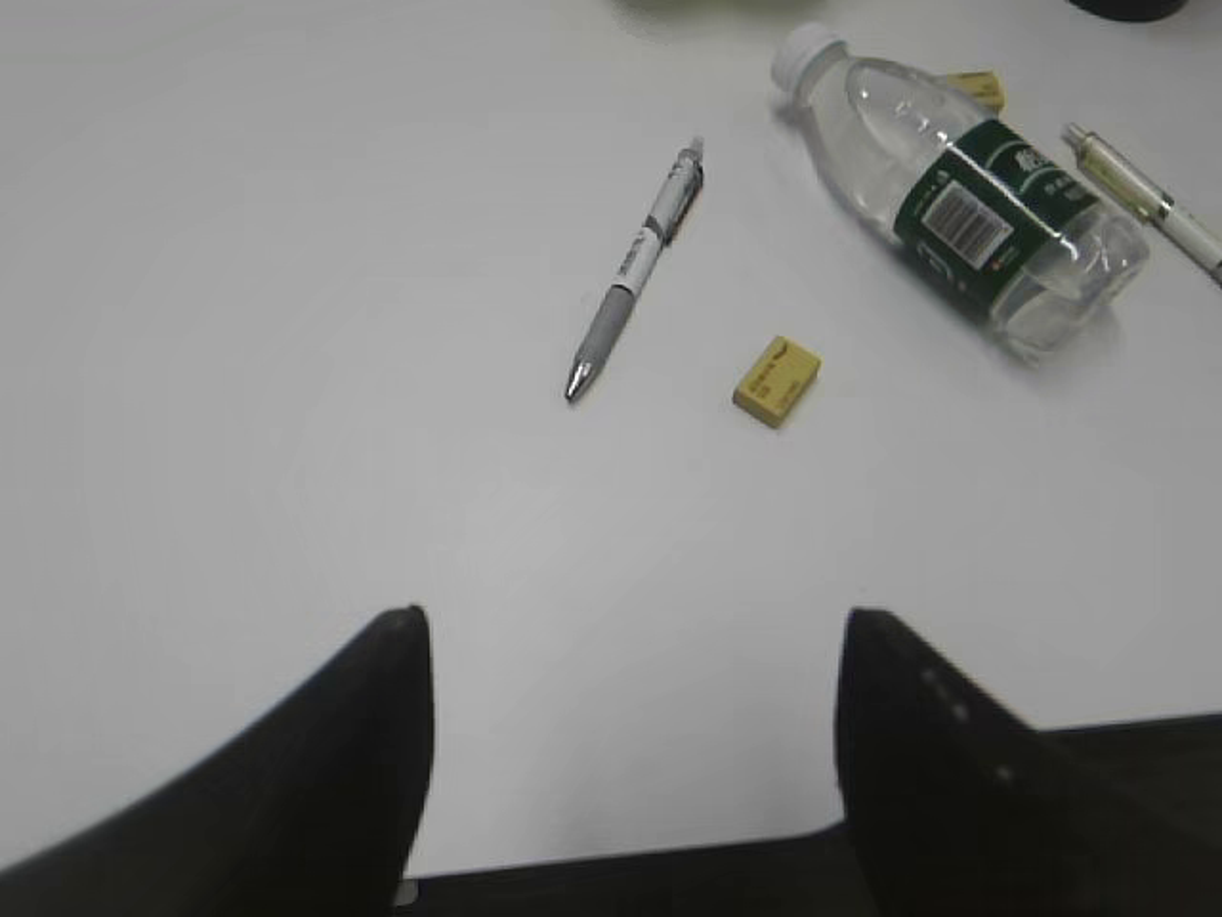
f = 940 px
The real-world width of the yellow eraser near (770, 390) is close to 2.2 cm.
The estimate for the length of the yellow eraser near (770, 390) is 3.4 cm.
